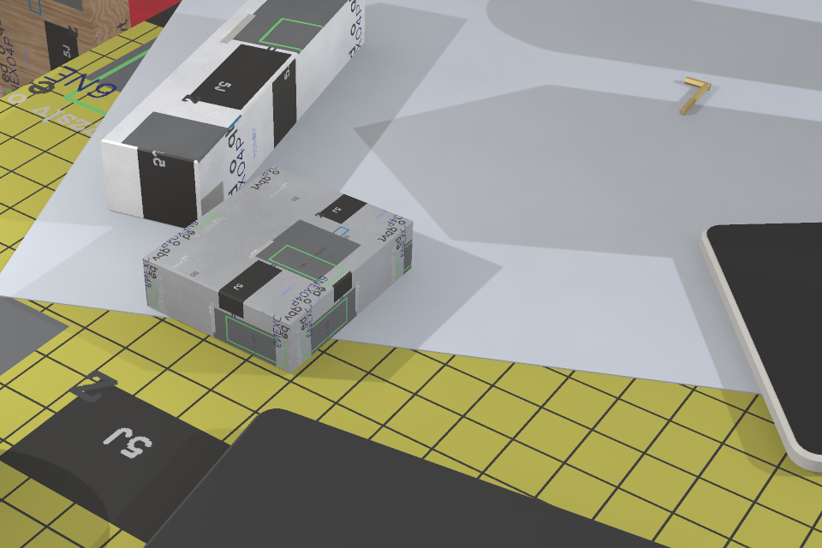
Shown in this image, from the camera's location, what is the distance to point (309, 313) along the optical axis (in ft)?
1.78

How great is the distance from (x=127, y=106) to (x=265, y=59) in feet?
0.26

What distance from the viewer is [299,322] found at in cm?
53.9

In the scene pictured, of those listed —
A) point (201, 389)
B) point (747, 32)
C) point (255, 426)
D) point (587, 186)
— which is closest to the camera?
point (255, 426)

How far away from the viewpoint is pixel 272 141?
2.209 ft

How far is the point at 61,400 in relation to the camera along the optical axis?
0.53m

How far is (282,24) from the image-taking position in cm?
70.1

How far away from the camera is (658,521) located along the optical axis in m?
0.49

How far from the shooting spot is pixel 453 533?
47.0 centimetres

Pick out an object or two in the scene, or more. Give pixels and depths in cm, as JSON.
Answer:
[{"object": "hex key", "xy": [697, 94], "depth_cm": 72.6}]

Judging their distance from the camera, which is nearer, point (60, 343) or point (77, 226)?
point (60, 343)

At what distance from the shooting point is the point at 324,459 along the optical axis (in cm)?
49.6

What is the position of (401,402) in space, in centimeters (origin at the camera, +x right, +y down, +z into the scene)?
(-0.4, 4.8, 53.9)

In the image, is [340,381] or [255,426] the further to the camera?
[340,381]

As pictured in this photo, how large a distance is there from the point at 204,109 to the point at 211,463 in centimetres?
18.8

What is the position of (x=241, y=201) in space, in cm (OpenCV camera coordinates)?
(-7.0, -3.0, 59.7)

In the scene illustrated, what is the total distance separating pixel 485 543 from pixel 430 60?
0.35 meters

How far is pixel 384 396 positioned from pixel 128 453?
0.316 feet
